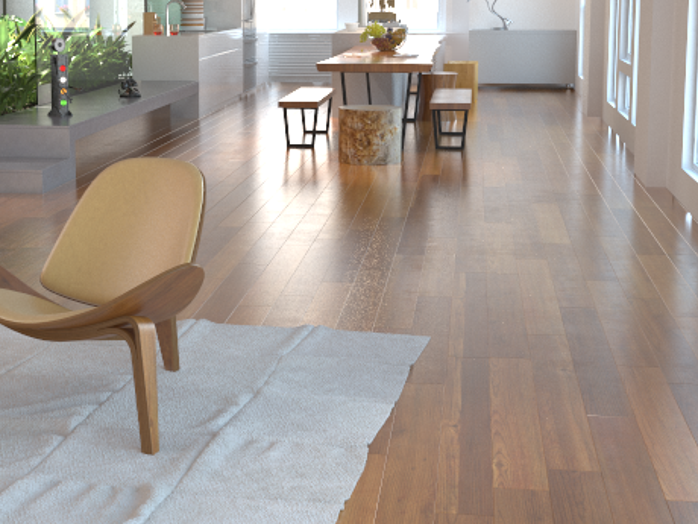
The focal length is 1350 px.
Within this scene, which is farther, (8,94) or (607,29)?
(607,29)

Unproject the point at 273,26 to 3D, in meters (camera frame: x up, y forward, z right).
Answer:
(3.19, 18.08, -1.02)

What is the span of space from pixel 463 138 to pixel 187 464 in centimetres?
735

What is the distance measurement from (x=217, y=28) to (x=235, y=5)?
344 millimetres

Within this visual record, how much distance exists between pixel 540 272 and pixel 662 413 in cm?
204

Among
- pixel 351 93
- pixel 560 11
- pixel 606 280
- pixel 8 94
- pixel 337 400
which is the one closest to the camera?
pixel 337 400

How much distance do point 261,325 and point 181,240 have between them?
1.09 metres

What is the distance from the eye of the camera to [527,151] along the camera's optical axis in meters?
10.7

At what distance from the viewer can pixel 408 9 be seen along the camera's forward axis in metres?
17.9

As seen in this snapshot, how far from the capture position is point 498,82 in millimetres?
16923

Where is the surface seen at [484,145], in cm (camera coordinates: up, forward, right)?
(96, 1107, 110)

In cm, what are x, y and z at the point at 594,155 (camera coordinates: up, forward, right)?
(82, 1042, 186)

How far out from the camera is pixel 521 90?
1673 cm

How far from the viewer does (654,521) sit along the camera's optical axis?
11.1 feet

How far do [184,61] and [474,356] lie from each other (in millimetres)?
8795

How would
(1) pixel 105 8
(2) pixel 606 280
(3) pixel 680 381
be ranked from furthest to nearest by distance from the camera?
1. (1) pixel 105 8
2. (2) pixel 606 280
3. (3) pixel 680 381

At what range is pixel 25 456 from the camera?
3722 mm

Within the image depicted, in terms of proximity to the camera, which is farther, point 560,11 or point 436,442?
point 560,11

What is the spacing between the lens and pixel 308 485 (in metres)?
3.56

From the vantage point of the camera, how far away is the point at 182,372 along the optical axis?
455cm

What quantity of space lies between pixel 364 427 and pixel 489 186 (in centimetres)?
499

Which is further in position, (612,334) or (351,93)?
(351,93)

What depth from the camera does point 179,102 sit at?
13.2m
